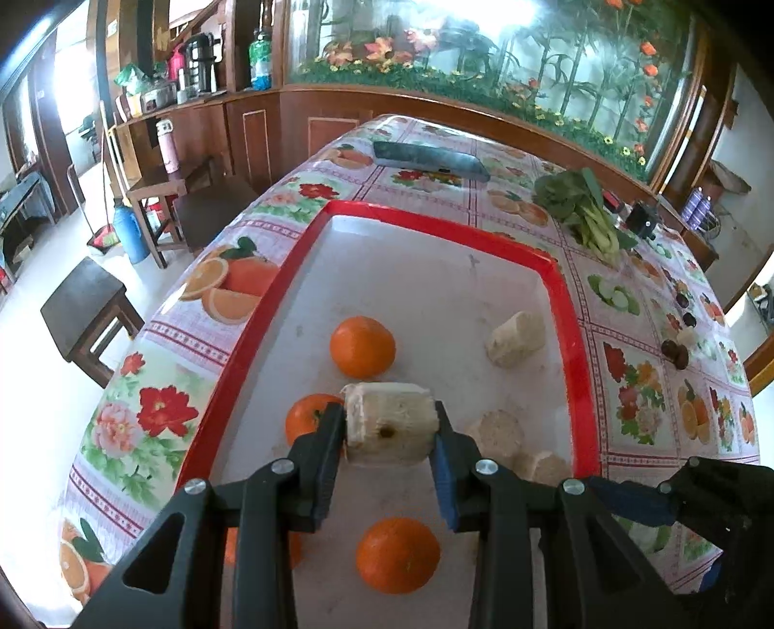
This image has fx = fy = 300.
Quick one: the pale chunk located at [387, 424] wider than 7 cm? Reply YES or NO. NO
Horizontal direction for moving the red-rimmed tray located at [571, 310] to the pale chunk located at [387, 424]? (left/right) left
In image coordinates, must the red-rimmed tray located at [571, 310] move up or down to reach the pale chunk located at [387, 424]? down
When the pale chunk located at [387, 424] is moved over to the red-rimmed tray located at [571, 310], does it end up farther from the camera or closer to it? farther
